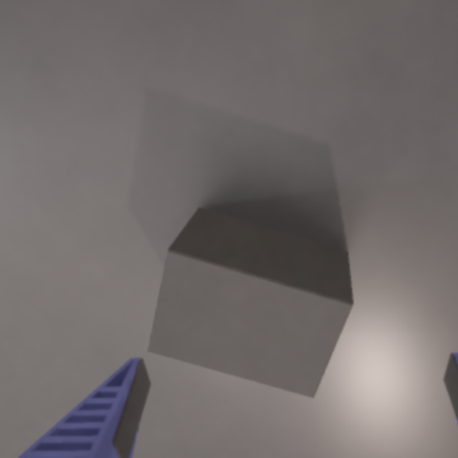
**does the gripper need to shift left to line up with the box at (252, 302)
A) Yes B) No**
A

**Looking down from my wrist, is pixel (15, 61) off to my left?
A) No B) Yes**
B

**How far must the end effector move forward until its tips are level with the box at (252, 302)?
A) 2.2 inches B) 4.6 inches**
A

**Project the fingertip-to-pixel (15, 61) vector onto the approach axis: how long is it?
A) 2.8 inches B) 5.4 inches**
B

